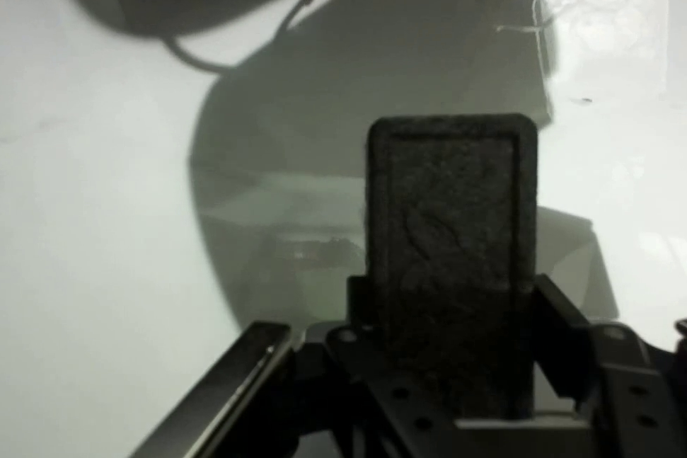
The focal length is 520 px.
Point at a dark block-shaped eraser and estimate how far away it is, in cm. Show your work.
Position in the image: (453, 198)
Edge pixels: (366, 264), (535, 266)
Apparent size = √((535 - 366)² + (266 - 264)²) = 169 px
Physical size ≈ 5.0 cm
Distance from the camera = focal length · physical size / apparent size = 520 · 5.0 / 169 = 15.4 cm
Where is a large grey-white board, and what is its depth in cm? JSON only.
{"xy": [50, 282], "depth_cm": 27.6}
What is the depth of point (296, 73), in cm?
34.0
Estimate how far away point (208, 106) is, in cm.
33.2
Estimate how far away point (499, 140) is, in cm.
15.7
